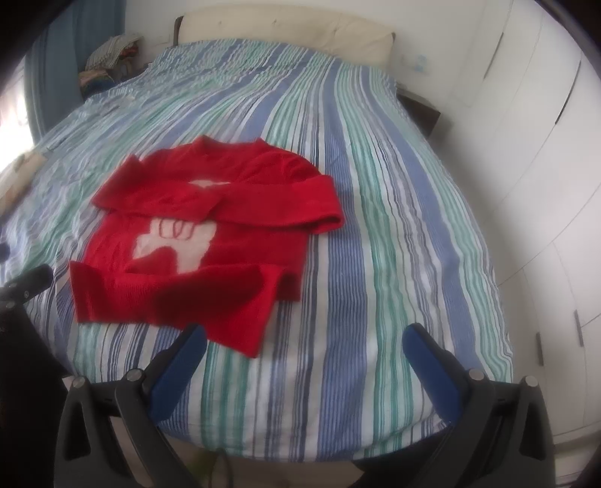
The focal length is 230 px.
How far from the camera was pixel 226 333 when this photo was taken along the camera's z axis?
0.247 metres

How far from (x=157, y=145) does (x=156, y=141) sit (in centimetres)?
2.4

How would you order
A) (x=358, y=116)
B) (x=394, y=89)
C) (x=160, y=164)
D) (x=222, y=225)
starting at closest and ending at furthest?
(x=222, y=225), (x=160, y=164), (x=358, y=116), (x=394, y=89)

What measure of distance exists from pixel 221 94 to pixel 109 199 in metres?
0.622

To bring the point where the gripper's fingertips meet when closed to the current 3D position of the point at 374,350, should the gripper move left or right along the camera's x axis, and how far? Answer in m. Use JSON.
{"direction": "right", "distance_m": 0.089}

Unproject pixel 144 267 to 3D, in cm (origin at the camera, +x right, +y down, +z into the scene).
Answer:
(-21.4, 1.1, 25.8)

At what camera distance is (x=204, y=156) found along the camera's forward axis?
40.9 centimetres

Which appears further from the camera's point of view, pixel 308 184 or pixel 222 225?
pixel 308 184

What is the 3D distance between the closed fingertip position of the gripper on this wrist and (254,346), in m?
0.138

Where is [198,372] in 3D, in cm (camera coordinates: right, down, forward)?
(-11.9, 12.9, 21.9)

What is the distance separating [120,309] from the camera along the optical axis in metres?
0.220

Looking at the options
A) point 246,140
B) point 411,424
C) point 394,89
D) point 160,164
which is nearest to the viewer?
point 411,424

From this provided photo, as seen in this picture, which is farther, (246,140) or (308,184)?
(246,140)

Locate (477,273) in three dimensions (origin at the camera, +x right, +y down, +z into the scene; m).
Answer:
(0.342, 0.027, 0.357)

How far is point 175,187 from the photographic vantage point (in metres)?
0.350

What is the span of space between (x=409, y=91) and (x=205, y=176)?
1.866 m

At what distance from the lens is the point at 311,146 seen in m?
0.477

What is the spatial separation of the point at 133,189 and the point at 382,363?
498 millimetres

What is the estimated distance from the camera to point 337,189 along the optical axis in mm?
421

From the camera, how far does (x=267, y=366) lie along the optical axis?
0.791 feet

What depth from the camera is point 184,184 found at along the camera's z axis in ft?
1.171

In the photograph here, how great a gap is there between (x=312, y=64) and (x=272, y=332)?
1.479 meters

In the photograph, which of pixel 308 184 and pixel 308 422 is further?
pixel 308 184

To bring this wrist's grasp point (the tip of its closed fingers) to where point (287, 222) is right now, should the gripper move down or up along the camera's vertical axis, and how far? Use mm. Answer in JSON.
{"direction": "up", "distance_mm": 90}

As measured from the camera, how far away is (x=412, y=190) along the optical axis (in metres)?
0.451

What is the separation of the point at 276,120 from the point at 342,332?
53.7 centimetres

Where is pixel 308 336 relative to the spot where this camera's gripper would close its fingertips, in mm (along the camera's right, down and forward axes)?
(5, 56, 135)
